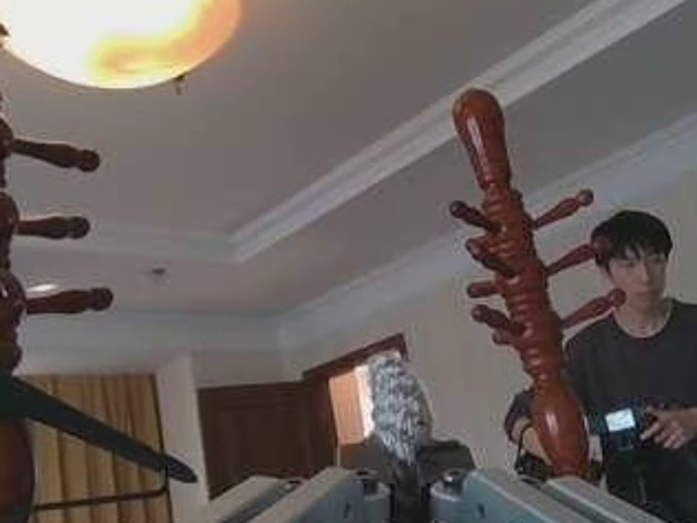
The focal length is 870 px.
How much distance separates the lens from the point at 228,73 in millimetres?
3007

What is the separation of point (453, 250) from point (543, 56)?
69.88 inches

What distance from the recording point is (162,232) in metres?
4.30

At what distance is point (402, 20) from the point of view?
113.54 inches

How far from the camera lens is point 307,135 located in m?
3.57

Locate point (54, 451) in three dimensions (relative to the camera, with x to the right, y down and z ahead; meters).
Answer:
(-1.738, 1.122, 5.104)

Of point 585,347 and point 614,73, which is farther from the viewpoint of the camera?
point 614,73

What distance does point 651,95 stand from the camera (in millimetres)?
3466

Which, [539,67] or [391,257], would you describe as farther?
[391,257]

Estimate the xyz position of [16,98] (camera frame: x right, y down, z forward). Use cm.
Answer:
(-112.2, -55.3, 292.0)

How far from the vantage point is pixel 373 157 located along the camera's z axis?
380.2 centimetres

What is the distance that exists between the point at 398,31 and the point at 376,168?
0.93m

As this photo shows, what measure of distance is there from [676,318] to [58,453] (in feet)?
13.27

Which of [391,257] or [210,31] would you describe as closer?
[210,31]

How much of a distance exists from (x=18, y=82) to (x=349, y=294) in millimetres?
2918

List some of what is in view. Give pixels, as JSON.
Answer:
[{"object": "black clothes hanger", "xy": [67, 413]}]

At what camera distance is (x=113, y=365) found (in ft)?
17.46

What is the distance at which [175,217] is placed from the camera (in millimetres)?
4169
